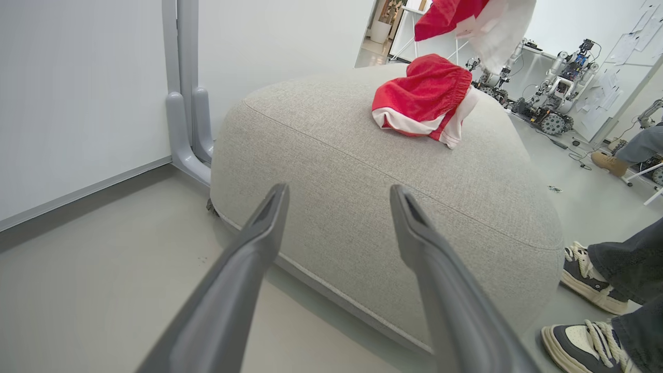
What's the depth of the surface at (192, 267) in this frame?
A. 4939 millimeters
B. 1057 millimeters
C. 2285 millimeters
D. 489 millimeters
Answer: D
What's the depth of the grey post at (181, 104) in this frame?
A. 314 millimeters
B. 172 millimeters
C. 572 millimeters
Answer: C
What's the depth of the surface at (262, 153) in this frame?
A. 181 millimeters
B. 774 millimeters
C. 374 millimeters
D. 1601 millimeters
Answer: C
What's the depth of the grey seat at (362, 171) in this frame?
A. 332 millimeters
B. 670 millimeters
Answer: A
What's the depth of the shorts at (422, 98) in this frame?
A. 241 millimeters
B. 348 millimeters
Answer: B
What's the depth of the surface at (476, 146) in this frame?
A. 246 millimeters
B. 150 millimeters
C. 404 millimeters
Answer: C
